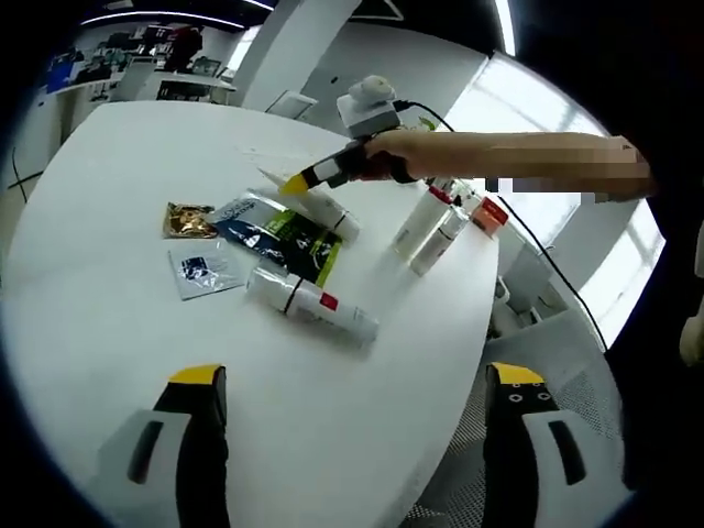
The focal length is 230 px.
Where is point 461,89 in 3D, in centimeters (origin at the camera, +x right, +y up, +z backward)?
(121.4, 202.3, -194.5)

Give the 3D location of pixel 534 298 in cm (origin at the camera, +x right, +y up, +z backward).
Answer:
(150.0, -30.0, -154.1)

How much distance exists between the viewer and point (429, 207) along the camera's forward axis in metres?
0.359

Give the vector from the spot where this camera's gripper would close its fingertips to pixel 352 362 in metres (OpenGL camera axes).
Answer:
(-0.002, -0.039, -0.072)

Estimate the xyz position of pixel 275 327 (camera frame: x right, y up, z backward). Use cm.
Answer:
(-6.9, -5.4, -18.4)

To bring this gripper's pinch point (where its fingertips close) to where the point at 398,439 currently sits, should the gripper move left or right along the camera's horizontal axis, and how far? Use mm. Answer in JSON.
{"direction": "right", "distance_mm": 38}

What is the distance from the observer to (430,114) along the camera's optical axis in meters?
2.232

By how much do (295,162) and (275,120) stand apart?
1.681 ft

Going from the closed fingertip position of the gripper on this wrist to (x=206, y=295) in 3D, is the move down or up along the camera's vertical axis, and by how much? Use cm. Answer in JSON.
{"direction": "up", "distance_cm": 2.3}

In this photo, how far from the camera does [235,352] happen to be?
14.8 centimetres

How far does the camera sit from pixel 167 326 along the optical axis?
0.416ft

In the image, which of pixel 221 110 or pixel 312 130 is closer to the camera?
pixel 221 110

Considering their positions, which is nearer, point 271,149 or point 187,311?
point 187,311

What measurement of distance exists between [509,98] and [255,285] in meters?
3.025

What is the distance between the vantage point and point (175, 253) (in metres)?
0.173

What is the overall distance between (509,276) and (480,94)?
2.101m

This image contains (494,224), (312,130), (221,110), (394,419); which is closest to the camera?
(394,419)

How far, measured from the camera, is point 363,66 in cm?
243.2

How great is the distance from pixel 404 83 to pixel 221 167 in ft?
9.797

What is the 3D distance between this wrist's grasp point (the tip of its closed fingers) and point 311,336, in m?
0.082

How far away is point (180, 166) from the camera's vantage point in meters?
0.270

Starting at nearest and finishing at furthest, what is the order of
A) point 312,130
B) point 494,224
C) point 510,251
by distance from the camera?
1. point 312,130
2. point 494,224
3. point 510,251

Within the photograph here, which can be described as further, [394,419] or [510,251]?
[510,251]

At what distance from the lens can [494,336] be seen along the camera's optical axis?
1.344m

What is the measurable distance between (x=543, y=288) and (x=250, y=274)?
2.137 m

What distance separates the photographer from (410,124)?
93.94 inches

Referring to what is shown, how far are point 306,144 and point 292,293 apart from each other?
67.0cm
